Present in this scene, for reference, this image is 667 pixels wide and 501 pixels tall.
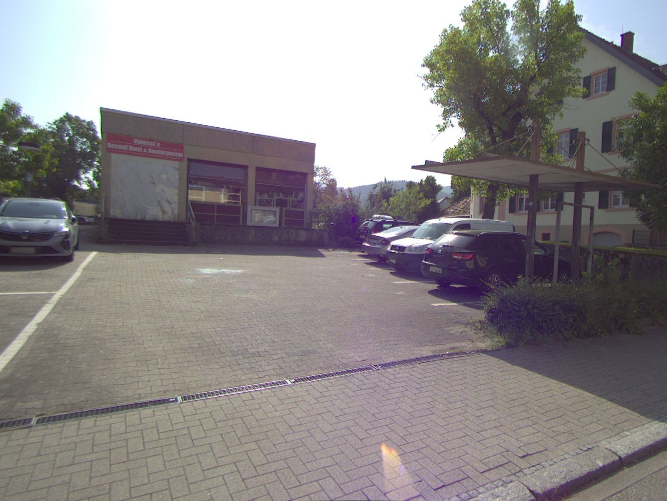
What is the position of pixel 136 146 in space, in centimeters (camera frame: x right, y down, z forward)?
(-860, -437, 1859)

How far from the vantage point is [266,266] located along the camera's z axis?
10.9 meters

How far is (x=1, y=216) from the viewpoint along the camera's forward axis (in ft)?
31.5

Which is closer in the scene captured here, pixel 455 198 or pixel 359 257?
pixel 359 257

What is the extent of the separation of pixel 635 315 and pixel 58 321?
9.00 meters

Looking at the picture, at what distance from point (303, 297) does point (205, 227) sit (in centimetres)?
1182

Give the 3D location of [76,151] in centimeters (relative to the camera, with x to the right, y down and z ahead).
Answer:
(-3848, -1430, 6443)

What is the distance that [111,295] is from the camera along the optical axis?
6.85 m

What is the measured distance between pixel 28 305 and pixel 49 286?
147cm

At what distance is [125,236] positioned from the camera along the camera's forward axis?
15.3 metres

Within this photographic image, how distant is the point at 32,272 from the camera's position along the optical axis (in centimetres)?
843

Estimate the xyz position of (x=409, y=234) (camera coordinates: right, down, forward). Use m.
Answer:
(2.34, -0.48, 12.53)

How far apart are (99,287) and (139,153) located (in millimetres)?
13144

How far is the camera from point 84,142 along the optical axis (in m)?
66.4

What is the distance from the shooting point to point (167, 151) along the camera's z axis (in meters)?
19.2

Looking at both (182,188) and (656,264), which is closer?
(656,264)

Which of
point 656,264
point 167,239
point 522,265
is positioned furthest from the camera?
point 167,239

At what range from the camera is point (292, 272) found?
10.3m

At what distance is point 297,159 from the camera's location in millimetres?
22098

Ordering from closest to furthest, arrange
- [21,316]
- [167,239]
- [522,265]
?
[21,316], [522,265], [167,239]

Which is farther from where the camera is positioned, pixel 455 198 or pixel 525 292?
pixel 455 198

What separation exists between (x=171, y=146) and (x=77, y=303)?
569 inches

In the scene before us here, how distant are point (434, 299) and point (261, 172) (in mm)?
19418
